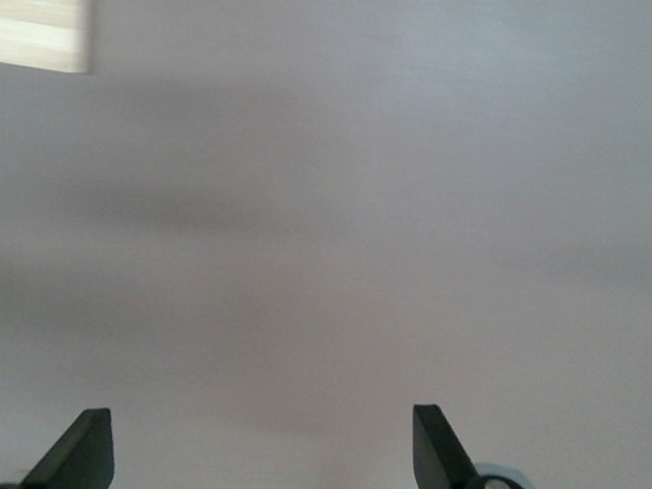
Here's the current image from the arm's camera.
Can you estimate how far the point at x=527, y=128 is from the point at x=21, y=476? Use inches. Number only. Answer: 25.6
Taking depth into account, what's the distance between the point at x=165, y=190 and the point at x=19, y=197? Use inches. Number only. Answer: 5.6
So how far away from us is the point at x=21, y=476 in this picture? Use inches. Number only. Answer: 22.3
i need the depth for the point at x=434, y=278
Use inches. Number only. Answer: 19.5
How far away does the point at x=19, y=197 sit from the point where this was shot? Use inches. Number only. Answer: 18.3
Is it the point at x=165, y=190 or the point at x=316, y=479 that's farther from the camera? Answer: point at x=316, y=479
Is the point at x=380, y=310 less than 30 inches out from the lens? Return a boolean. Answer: true
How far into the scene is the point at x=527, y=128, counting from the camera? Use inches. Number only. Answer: 17.7
